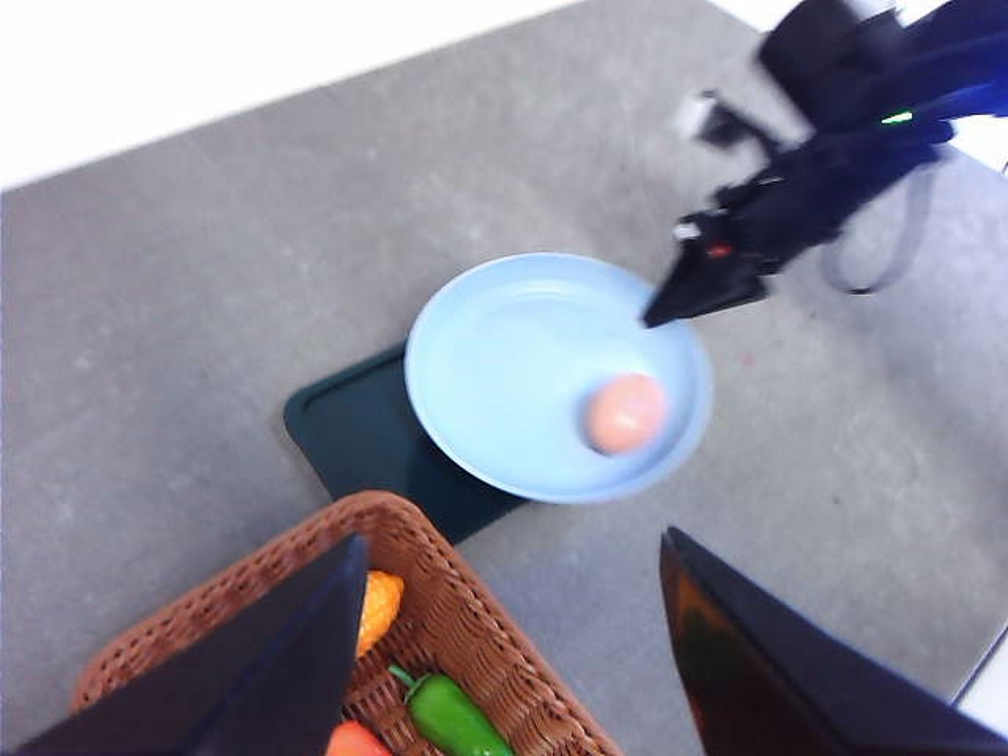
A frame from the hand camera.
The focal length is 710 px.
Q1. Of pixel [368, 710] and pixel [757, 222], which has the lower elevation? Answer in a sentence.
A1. Pixel [368, 710] is lower.

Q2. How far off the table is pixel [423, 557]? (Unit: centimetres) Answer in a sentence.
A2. It's 5.7 cm up.

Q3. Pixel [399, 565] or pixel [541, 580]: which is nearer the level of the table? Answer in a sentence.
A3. It's pixel [541, 580].

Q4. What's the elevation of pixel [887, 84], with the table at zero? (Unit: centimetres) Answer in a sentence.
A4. It's 27.4 cm up.

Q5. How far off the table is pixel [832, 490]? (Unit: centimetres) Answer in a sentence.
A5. Its height is 0.0 cm.

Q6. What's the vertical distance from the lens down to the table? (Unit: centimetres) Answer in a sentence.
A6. The camera is at 45.9 cm.

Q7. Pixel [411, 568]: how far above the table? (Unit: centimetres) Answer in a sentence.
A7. It's 4.2 cm up.

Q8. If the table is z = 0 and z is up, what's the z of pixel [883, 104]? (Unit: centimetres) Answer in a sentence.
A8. It's 26.5 cm up.

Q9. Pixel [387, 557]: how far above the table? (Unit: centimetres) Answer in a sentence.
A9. Its height is 3.8 cm.

